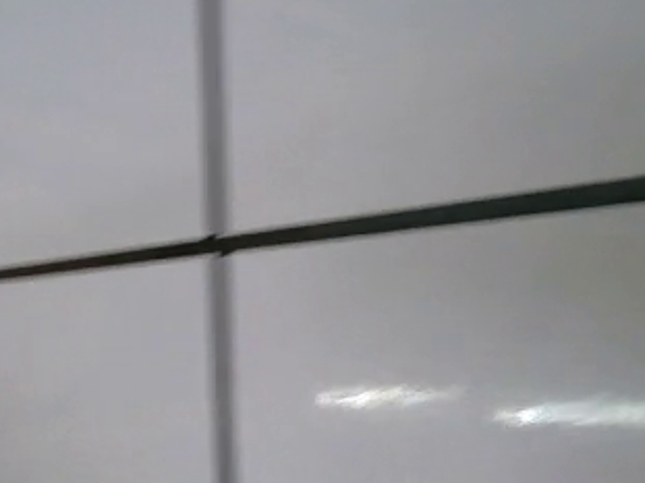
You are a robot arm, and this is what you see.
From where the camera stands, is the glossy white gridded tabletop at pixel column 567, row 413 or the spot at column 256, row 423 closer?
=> the glossy white gridded tabletop at pixel column 567, row 413
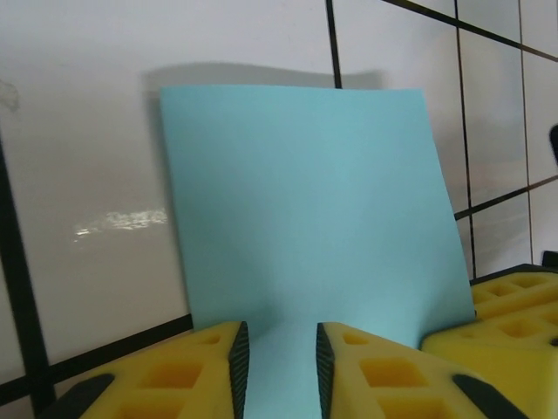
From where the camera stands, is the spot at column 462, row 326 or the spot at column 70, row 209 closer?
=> the spot at column 70, row 209
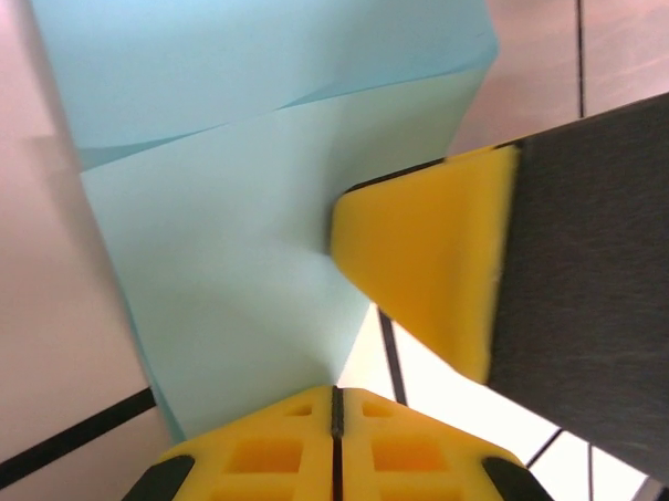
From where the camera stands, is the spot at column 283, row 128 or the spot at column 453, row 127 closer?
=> the spot at column 283, row 128
